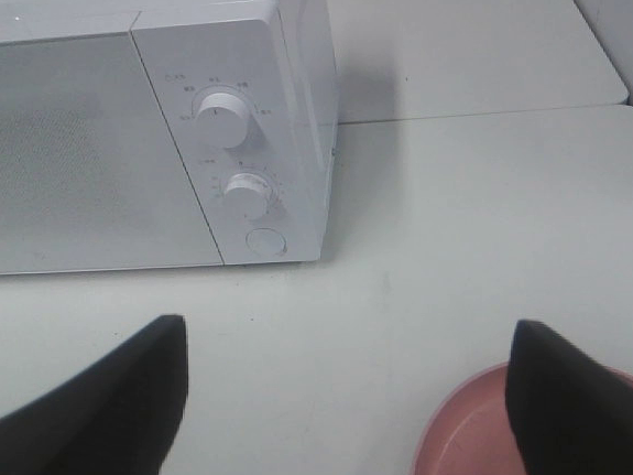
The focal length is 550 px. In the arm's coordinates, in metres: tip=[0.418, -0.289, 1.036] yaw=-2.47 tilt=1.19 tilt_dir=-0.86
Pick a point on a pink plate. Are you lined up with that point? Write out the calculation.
Pink plate: pixel (468, 459)
Spot straight below the gripper: below the image
Error right in the image ≈ 0.056 m
Error up in the image ≈ 0.095 m
Image right, in the arm's axes = (cos(yaw), sin(yaw)) = (cos(-2.47), sin(-2.47)) = (-0.783, -0.622)
Image up, in the arm's axes = (-sin(yaw), cos(yaw)) = (0.622, -0.783)
Move = error right × image right + error up × image up = 0.056 × (-0.783, -0.622) + 0.095 × (0.622, -0.783) = (0.015, -0.109) m
Target = tip + move = (0.418, -0.289) + (0.015, -0.109) = (0.433, -0.398) m
Distance to move = √(0.015² + (-0.109)²) = 0.110 m
Lined up (within 0.02 m)? 0.110 ≥ 0.02, so no
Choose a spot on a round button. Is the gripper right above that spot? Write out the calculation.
Round button: pixel (224, 115)
Spot straight below the gripper: below the image
Error right in the image ≈ -0.093 m
Error up in the image ≈ 0.258 m
Image right, in the arm's axes = (cos(yaw), sin(yaw)) = (cos(-2.47), sin(-2.47)) = (-0.783, -0.622)
Image up, in the arm's axes = (-sin(yaw), cos(yaw)) = (0.622, -0.783)
Move = error right × image right + error up × image up = -0.093 × (-0.783, -0.622) + 0.258 × (0.622, -0.783) = (0.233, -0.144) m
Target = tip + move = (0.418, -0.289) + (0.233, -0.144) = (0.651, -0.433) m
Distance to move = √(0.233² + (-0.144)²) = 0.274 m
Lined up (within 0.02 m)? 0.274 ≥ 0.02, so no
